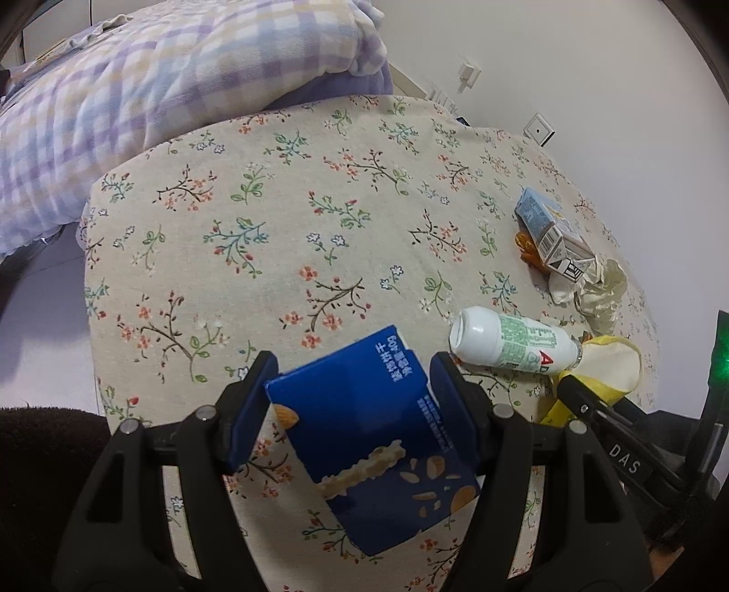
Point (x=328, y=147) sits 242 mm from the camera.
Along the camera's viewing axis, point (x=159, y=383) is 131 mm out.
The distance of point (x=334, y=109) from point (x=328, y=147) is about 51 mm.
